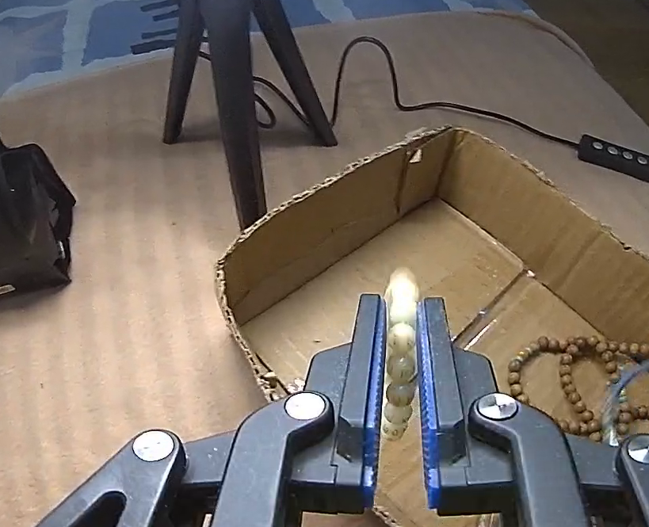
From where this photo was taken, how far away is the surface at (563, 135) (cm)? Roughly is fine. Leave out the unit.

36

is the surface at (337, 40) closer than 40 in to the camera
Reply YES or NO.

YES

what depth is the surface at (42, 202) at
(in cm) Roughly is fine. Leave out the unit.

24

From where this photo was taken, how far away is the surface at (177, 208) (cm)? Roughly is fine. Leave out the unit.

30

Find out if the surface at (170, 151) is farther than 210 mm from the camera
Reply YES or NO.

YES

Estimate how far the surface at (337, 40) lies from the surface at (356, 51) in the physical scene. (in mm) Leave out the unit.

24

